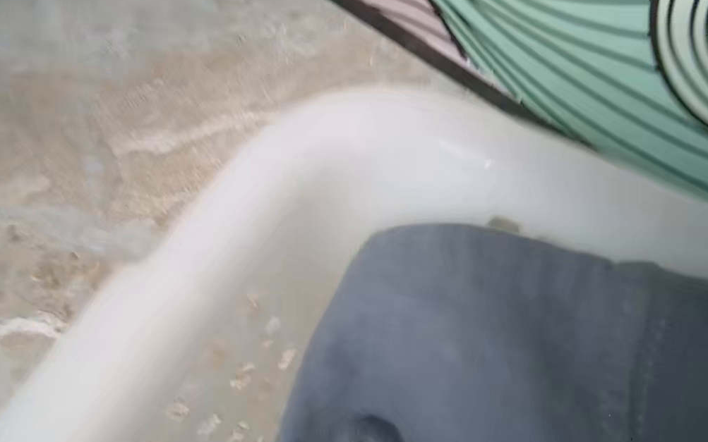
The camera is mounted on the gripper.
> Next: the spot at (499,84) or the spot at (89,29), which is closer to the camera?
The spot at (89,29).
